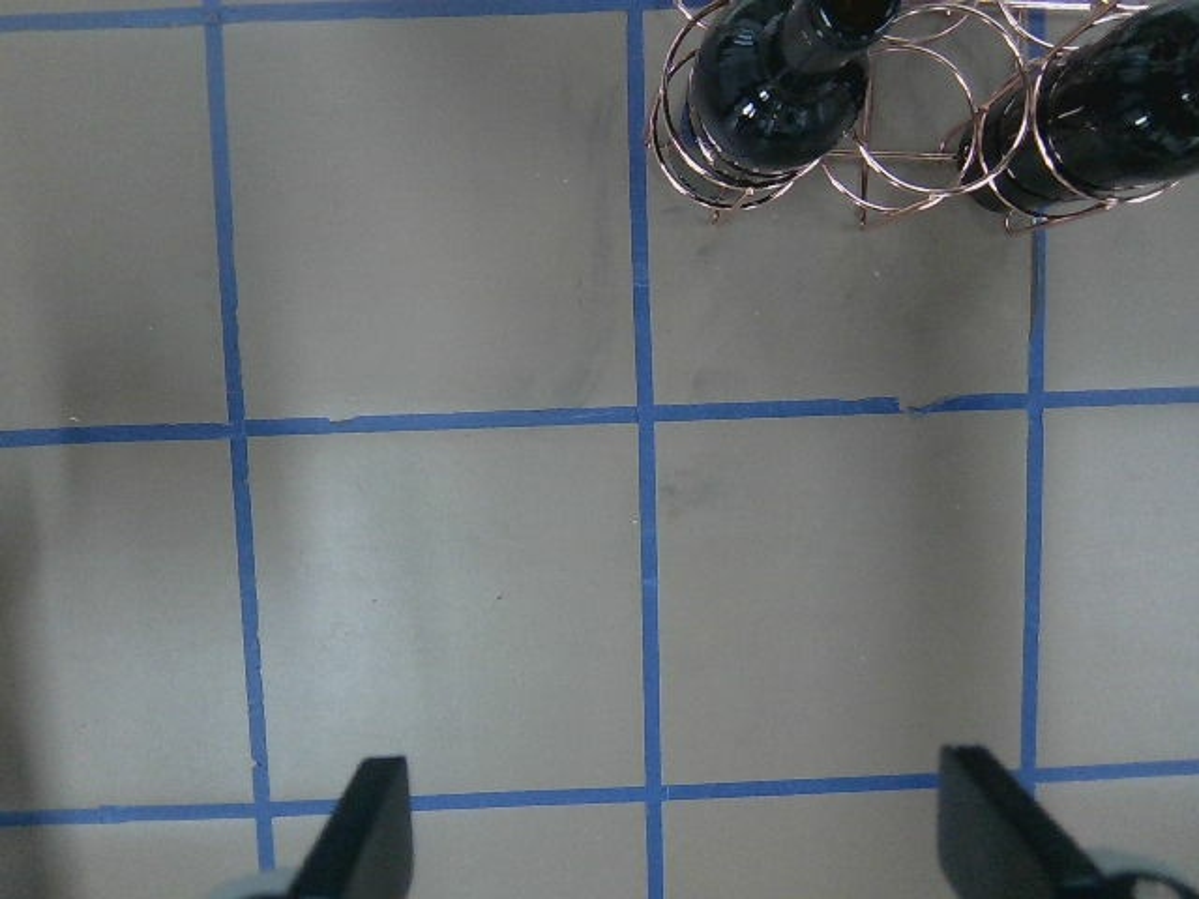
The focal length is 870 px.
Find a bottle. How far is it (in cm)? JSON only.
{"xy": [776, 92], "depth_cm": 33.1}
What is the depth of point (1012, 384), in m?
0.53
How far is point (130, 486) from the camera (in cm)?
52.0
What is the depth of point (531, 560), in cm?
53.0
